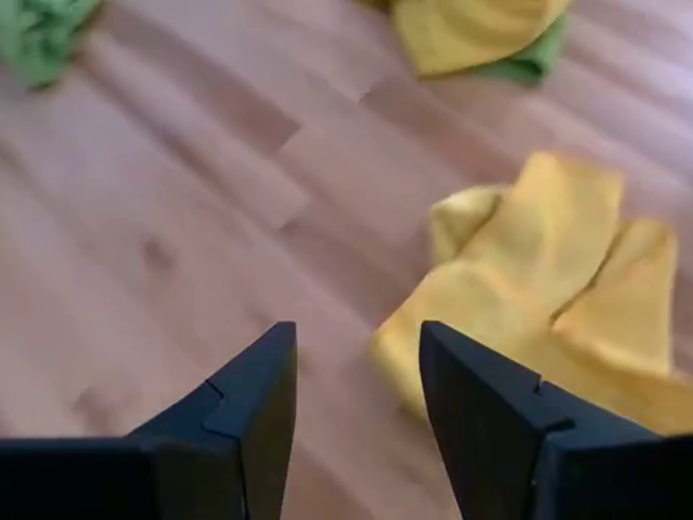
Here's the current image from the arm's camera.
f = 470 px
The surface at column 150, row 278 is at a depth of 13.4 inches.
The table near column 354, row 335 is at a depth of 12.6 inches.
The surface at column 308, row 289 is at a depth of 13.1 inches.
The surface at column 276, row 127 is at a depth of 14.9 inches.
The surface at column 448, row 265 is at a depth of 12.1 inches.
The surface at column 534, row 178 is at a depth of 12.4 inches.
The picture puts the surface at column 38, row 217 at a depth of 14.3 inches.
